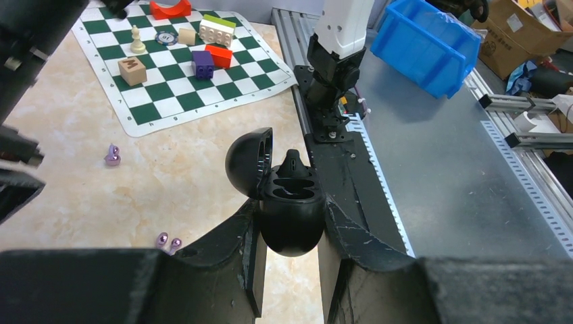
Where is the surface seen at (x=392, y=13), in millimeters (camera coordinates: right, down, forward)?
(226, -330, 644)

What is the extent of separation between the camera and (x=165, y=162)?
1.382 ft

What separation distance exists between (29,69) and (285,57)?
50.7 centimetres

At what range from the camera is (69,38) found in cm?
49.5

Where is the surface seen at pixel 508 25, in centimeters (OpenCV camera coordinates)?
(191.7, -120.8, 254.6)

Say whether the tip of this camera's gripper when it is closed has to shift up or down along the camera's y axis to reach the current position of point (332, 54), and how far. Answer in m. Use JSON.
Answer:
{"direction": "up", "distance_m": 0.180}

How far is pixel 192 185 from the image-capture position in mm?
414

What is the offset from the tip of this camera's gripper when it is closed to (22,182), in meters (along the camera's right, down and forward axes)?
(-0.184, -0.005, 0.049)

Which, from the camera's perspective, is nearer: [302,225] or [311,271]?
[302,225]

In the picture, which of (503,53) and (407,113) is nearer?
(407,113)

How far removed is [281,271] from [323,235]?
0.936ft

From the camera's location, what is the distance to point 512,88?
8.531ft

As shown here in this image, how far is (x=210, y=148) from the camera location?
1.495ft

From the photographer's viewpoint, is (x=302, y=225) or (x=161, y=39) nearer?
(x=302, y=225)

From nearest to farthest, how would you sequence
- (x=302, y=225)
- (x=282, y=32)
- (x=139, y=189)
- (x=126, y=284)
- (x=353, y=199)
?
(x=126, y=284)
(x=302, y=225)
(x=139, y=189)
(x=353, y=199)
(x=282, y=32)

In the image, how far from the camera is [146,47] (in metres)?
0.53

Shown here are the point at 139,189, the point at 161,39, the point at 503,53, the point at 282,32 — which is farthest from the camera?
the point at 503,53

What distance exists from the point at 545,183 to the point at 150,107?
2.697 feet

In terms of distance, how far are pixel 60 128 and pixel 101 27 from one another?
23.7 centimetres

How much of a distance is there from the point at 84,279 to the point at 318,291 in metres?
0.39

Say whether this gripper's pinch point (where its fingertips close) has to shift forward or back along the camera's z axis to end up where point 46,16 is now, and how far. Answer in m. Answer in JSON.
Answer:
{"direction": "forward", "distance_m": 0.027}

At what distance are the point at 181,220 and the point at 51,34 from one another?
255 millimetres

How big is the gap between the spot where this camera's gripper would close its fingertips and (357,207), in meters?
0.34

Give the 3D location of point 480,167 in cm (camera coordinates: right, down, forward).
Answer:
(40.0, 1.1, 61.1)

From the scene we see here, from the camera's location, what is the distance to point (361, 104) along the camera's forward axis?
610mm

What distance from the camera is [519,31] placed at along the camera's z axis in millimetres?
2492

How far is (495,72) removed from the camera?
9.100 ft
